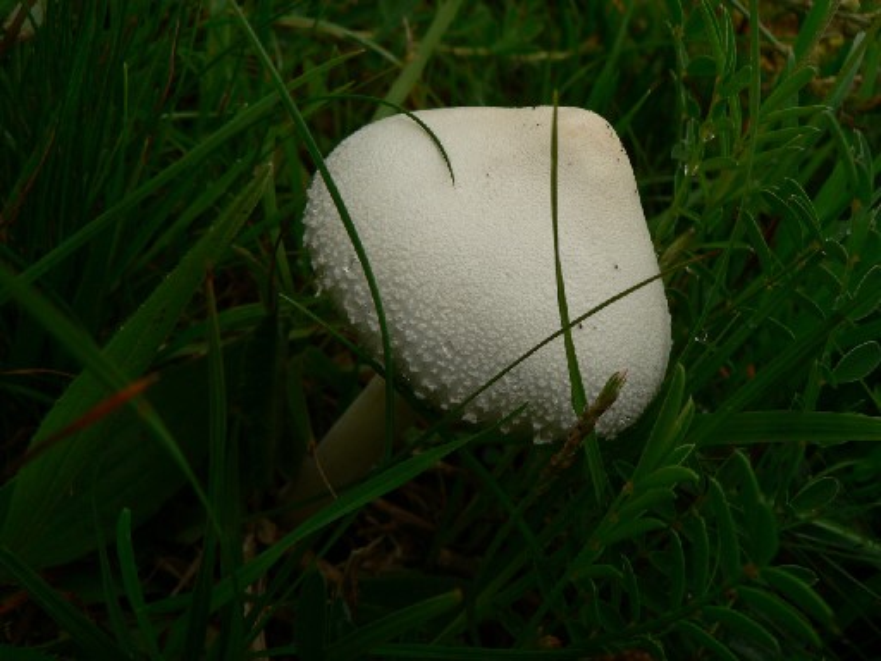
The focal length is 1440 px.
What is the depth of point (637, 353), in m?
0.284
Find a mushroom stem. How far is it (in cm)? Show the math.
Position in the image: (345, 451)
Opposite edges: (288, 520), (396, 396)
Span in the image = √((396 - 288)² + (520 - 396)²) = 164 px
Real span ≈ 3.8 cm
Depth = focal length · real span / span in the image = 1440 · 3.8 / 164 = 33.4 cm
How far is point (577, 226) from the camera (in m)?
0.288
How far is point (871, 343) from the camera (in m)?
0.280
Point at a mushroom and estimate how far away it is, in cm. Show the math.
Position in the image: (491, 265)
Opposite edges: (329, 169), (663, 365)
Span in the image = √((663 - 329)² + (365 - 169)²) = 387 px
Real span ≈ 7.5 cm
Depth = focal length · real span / span in the image = 1440 · 7.5 / 387 = 27.9 cm
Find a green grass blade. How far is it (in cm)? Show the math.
Position in the image: (558, 272)
Opposite edges: (554, 93), (575, 413)
Span in the image = √((575 - 554)² + (413 - 93)²) = 321 px
Real span ≈ 5.9 cm
Depth = focal length · real span / span in the image = 1440 · 5.9 / 321 = 26.5 cm
